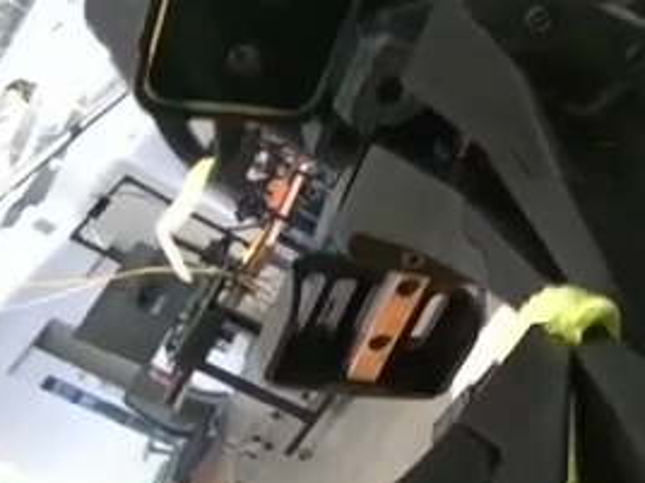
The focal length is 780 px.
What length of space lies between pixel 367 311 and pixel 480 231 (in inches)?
2.61

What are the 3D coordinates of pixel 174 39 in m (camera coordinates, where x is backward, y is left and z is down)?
(-0.168, 0.029, -0.041)

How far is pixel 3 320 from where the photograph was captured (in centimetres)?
542.9

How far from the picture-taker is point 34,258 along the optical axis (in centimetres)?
544.6

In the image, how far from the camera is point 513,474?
2.49 inches

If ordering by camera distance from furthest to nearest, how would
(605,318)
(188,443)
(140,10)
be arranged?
(188,443) > (140,10) > (605,318)

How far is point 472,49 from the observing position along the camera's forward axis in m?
0.15

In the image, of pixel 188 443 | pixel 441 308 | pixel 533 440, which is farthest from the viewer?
pixel 188 443

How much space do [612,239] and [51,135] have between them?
5.62 m

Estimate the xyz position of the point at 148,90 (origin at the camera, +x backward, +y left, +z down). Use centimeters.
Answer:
(-17.2, 3.5, -3.1)

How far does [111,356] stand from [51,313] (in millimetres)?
881

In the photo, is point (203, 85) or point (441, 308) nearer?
point (203, 85)

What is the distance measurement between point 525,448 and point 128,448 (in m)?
5.62

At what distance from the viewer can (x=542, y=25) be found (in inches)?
5.74

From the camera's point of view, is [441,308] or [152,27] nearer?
[152,27]

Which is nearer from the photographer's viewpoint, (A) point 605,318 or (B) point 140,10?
(A) point 605,318

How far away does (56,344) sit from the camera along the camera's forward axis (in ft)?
17.75

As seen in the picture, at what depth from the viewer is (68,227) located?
5.47m

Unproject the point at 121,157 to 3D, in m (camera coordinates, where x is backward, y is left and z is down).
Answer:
(-5.501, 1.272, -0.555)

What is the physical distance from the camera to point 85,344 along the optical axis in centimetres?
477.0

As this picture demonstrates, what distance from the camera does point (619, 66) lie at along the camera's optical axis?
0.503ft

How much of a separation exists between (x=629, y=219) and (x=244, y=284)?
4948 mm

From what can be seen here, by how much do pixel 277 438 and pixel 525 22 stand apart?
5.39 metres
